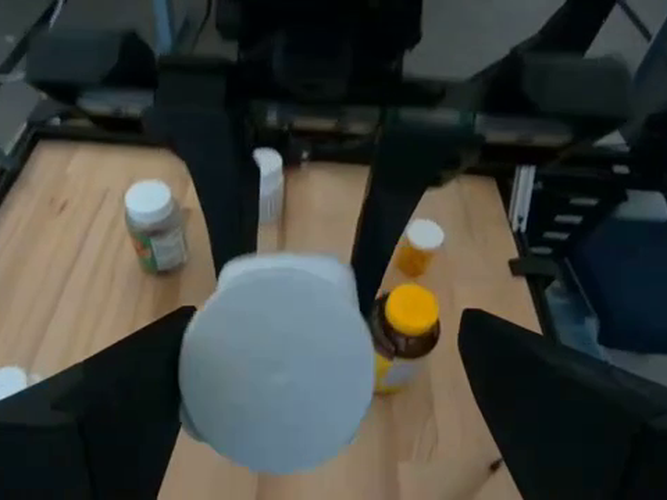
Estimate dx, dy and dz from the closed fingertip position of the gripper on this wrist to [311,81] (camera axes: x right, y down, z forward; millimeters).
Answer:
(-8, -73, 32)

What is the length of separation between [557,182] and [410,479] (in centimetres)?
52.6

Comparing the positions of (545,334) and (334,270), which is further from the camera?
(545,334)

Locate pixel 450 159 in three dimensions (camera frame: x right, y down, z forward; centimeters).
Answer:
(3.7, -2.9, 14.9)

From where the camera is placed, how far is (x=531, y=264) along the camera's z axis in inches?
24.94

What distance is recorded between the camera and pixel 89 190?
617 mm

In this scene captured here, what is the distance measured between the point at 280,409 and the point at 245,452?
0.47 inches

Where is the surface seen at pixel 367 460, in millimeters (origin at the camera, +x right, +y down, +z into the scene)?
(33, 212, 455)

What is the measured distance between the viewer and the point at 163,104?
134 mm

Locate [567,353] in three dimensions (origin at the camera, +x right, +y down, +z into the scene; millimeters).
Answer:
(42, 19, 84)

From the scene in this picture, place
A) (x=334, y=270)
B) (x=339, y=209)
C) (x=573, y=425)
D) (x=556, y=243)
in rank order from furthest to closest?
1. (x=556, y=243)
2. (x=339, y=209)
3. (x=334, y=270)
4. (x=573, y=425)

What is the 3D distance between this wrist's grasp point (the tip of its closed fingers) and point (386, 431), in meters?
0.407

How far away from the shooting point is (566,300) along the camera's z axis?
107.5 centimetres

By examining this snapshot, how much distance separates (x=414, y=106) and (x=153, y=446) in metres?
0.124

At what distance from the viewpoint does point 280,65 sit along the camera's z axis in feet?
0.460

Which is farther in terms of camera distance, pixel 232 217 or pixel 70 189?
pixel 70 189

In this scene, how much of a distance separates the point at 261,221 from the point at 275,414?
21.57 inches

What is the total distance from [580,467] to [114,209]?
638mm

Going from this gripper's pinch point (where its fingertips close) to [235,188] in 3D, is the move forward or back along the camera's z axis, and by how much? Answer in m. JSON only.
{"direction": "forward", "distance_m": 0.031}

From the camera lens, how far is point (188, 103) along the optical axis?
0.443ft

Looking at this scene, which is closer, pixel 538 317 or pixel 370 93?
pixel 370 93

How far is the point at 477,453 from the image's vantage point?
0.476 metres

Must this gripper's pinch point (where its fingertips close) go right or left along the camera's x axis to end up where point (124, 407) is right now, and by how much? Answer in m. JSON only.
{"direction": "left", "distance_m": 0.033}

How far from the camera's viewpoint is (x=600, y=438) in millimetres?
69

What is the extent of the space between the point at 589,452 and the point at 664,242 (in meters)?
1.266

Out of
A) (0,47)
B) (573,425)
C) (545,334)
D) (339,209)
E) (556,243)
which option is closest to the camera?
(573,425)

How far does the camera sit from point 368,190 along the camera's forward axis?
0.466ft
